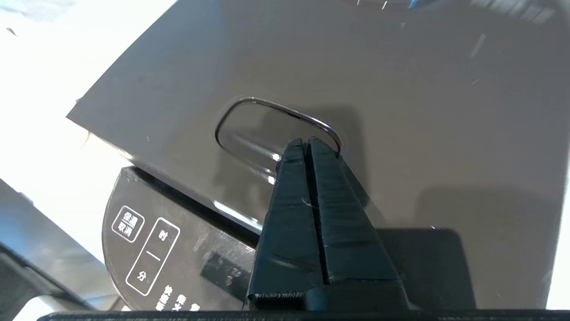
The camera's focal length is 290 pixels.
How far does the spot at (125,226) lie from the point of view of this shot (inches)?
7.7 inches
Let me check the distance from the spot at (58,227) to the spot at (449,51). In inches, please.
20.5 inches
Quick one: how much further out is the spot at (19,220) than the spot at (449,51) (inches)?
9.7 inches
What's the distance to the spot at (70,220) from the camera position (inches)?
16.1 inches
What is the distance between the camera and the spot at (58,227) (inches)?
16.3 inches
